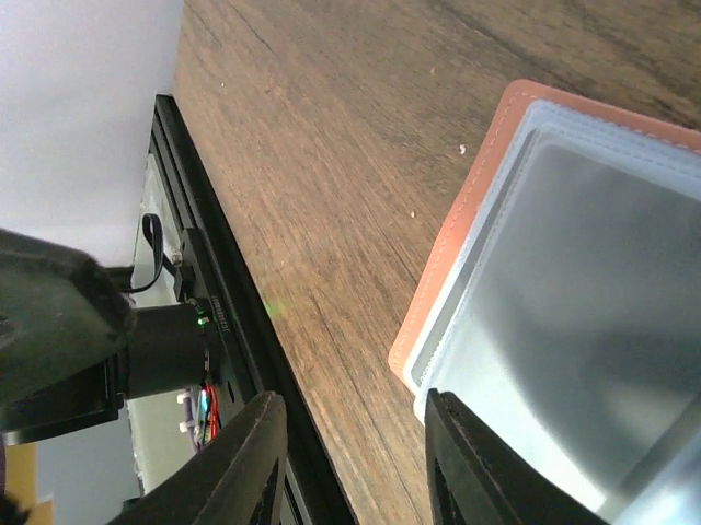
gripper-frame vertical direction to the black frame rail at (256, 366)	down
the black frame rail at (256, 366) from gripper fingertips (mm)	191
